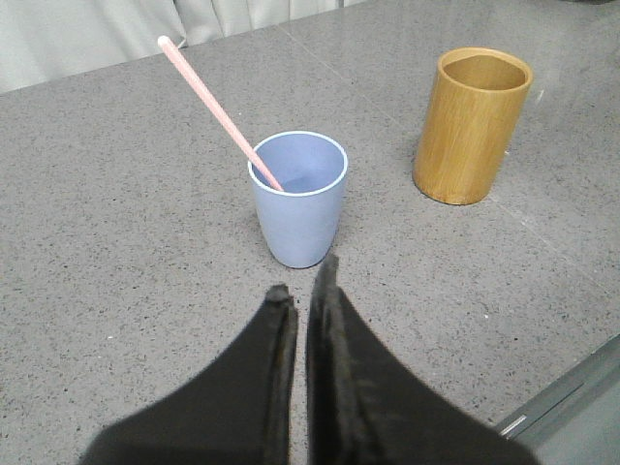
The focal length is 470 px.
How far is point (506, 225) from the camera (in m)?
0.467
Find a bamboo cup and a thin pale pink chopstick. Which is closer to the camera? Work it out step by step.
Bamboo cup: pixel (457, 167), depth ≈ 45.3 cm
Thin pale pink chopstick: pixel (165, 43), depth ≈ 27.3 cm
Depths: 27.3 < 45.3
Closer: thin pale pink chopstick
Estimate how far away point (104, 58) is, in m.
0.679
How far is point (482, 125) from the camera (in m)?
0.415
